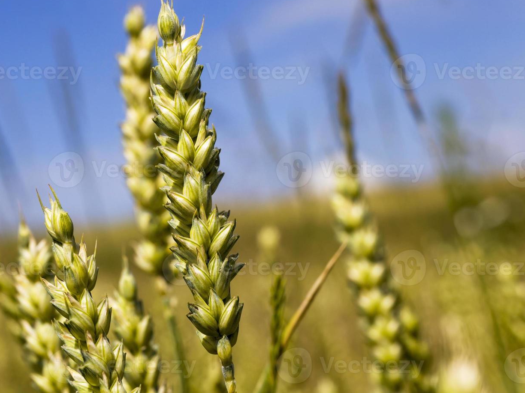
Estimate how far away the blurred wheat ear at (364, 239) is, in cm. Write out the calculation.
Edge pixels: (338, 76), (429, 392)
Physical size ≈ 13.2 cm
Size in pixels = sqrt((429 - 338)^2 + (392 - 76)^2) = 329 px
Focal length ≈ 1480 px
Depth = focal length * physical size / size in pixels = 1480 * 13.2 / 329 = 59.4 cm
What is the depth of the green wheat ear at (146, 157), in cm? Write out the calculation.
Edge pixels: (134, 5), (151, 274)
Physical size ≈ 9.7 cm
Size in pixels = sqrt((151 - 134)^2 + (274 - 5)^2) = 270 px
Depth = focal length * physical size / size in pixels = 1480 * 9.7 / 270 = 53.2 cm
